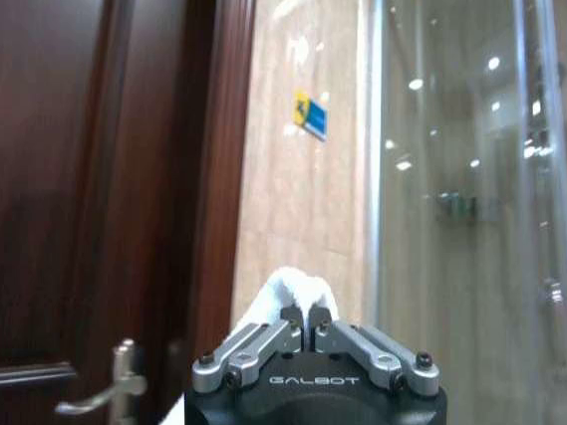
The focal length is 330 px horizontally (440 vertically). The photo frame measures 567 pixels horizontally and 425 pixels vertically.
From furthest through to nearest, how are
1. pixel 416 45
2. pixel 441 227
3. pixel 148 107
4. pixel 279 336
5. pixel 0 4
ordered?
pixel 416 45 > pixel 441 227 > pixel 148 107 > pixel 0 4 > pixel 279 336

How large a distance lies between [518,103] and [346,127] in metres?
0.425

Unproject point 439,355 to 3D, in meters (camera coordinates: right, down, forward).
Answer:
(0.402, 0.276, 0.824)

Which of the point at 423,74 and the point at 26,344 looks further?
the point at 423,74

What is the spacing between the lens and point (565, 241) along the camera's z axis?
0.716 metres

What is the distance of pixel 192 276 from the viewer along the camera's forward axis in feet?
1.812

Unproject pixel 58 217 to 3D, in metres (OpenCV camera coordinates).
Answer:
(-0.349, 0.006, 0.502)

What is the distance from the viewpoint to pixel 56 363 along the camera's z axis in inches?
19.43

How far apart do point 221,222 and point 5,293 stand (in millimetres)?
314

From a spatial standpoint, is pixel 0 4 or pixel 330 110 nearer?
pixel 0 4

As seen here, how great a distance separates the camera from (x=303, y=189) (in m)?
0.780

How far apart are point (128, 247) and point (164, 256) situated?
0.063m

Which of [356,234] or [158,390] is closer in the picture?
[158,390]

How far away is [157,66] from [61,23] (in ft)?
0.519

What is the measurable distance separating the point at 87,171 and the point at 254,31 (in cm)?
37.7

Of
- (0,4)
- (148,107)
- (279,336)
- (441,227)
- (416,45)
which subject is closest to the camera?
(279,336)

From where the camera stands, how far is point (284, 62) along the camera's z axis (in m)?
0.754

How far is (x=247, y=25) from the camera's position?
0.646 m

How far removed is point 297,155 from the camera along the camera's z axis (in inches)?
30.37

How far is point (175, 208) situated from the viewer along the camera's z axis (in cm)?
61.5

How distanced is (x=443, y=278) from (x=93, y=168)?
82.4 cm

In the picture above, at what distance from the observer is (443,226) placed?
87.2 cm

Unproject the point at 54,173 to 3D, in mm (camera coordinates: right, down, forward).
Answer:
(-354, -45, 502)
